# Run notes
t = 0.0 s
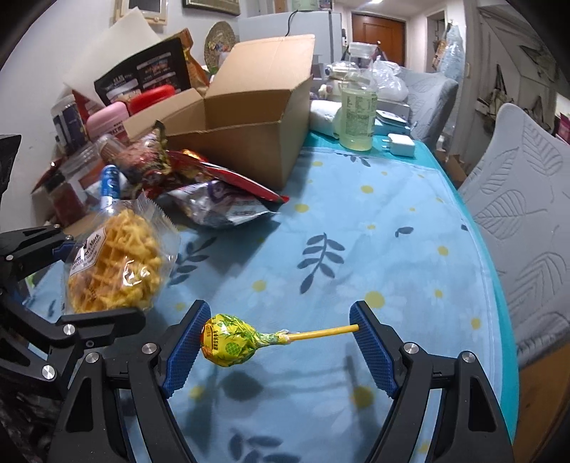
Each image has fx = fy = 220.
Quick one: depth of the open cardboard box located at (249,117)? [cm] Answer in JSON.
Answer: {"value_cm": 41.4}
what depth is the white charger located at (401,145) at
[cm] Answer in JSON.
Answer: {"value_cm": 31.8}
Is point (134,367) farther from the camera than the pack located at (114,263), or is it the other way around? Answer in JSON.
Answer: {"value": "pack located at (114,263)"}
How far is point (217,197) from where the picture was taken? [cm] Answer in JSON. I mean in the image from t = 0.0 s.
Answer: {"value_cm": 20.0}
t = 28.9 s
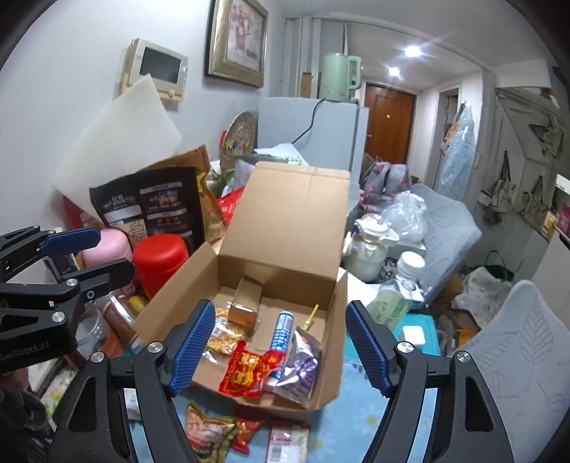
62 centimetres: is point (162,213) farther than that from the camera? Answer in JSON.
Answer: {"value": false}
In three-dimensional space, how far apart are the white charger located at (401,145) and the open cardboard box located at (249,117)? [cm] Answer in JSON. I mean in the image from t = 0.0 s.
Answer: {"value_cm": 31.1}
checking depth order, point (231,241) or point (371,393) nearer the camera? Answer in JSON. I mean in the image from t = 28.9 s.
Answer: {"value": "point (371,393)"}
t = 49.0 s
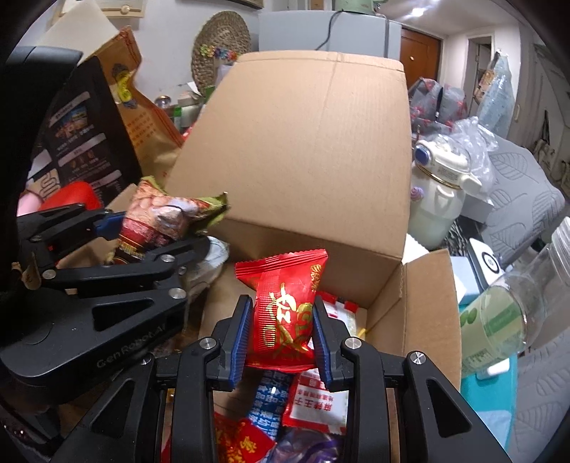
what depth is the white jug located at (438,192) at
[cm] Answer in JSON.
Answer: {"value_cm": 20.7}
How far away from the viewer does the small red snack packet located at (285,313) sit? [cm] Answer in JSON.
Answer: {"value_cm": 9.3}
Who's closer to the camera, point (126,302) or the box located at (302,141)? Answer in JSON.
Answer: {"value": "point (126,302)"}
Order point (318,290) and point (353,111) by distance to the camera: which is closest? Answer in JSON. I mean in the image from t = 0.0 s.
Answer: {"value": "point (318,290)"}
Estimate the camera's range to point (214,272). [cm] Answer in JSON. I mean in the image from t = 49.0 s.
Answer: {"value_cm": 18.2}
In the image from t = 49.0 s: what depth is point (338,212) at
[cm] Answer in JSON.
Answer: {"value_cm": 16.4}
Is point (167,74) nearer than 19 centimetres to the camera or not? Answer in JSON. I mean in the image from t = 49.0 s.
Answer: {"value": false}
